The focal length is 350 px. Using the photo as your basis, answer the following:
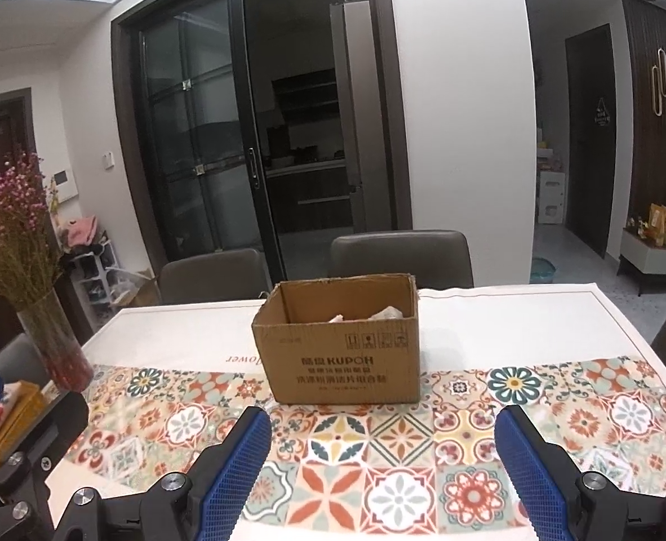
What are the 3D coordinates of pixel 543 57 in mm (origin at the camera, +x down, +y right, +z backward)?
(-2476, 2157, -2785)

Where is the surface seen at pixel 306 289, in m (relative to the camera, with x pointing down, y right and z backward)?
(0.033, -0.045, -0.599)

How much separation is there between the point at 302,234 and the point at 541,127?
3.00 metres

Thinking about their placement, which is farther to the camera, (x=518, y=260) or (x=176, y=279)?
(x=518, y=260)

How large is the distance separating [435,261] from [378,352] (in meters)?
0.47

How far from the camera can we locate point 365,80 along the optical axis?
5.040 feet

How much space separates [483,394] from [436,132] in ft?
4.07

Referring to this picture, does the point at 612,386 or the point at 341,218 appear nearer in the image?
the point at 612,386

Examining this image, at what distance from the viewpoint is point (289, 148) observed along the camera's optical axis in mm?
3831

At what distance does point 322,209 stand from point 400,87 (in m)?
2.37

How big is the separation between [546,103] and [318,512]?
13.688ft

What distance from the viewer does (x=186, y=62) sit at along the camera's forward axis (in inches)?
60.73

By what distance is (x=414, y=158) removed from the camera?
146.3 cm

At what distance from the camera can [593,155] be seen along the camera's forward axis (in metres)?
2.39

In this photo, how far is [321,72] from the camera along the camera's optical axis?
323.9 cm

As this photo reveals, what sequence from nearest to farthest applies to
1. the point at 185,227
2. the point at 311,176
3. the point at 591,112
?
the point at 185,227 < the point at 591,112 < the point at 311,176

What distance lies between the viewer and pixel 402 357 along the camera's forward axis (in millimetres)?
450

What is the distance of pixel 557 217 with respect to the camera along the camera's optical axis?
3.17 m

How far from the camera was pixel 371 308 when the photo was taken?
0.59 meters

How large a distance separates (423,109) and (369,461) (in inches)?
54.90

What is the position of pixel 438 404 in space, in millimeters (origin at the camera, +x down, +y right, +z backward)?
(199, 154, -472)

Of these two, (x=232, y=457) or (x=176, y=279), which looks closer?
(x=232, y=457)

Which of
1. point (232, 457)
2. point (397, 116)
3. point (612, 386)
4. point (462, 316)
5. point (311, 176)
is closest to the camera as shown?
point (232, 457)
